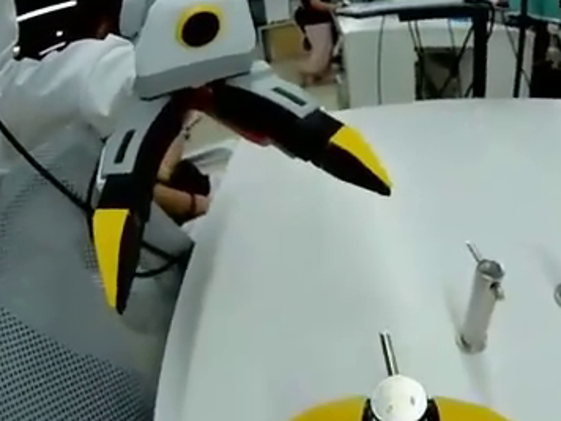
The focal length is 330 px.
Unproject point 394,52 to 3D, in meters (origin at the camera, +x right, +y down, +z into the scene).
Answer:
(0.587, -0.926, 1.721)

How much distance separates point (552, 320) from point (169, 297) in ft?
0.964

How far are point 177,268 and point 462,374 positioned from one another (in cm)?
24.5

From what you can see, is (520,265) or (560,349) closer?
(560,349)

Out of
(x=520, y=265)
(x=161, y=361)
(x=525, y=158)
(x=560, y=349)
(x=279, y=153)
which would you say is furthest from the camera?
(x=279, y=153)

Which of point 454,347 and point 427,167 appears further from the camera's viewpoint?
point 427,167

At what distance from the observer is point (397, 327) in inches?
7.23

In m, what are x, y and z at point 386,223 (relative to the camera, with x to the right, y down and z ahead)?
(0.086, 0.010, 0.265)

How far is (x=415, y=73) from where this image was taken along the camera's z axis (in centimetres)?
174.7

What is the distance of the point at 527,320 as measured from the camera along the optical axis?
0.155 meters

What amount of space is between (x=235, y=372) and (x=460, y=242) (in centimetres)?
18.5

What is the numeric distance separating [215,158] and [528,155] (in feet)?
2.793

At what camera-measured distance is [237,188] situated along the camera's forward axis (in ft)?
1.247

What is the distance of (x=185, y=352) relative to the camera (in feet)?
0.700

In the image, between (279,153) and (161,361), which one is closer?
(161,361)

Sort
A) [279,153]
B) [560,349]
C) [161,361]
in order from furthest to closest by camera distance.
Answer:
[279,153], [161,361], [560,349]

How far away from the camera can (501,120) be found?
387 millimetres

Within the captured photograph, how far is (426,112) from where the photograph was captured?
444 mm

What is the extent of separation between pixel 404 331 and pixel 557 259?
132 millimetres

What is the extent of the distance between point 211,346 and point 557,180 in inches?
13.68

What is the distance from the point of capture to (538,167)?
280 mm

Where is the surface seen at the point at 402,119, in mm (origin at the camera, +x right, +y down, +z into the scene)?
(163, -132, 440)

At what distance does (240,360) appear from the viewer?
0.197 meters
